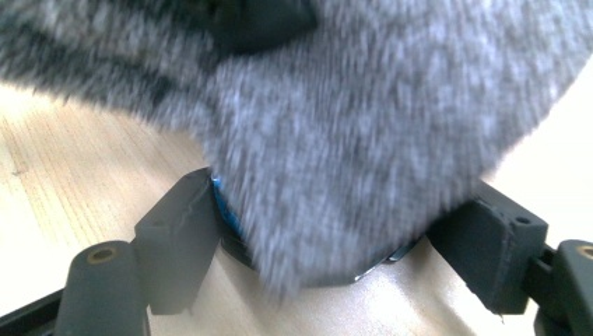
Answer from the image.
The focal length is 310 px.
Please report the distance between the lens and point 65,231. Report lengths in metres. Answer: The depth is 0.105 m.
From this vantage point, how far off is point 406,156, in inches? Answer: Around 2.0 in.
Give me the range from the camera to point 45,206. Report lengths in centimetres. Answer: It's 11.0 cm away.
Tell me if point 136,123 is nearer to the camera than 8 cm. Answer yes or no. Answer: no
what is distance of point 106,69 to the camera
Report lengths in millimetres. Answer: The depth is 79 mm.
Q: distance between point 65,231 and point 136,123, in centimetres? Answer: Estimated: 4.9 cm.
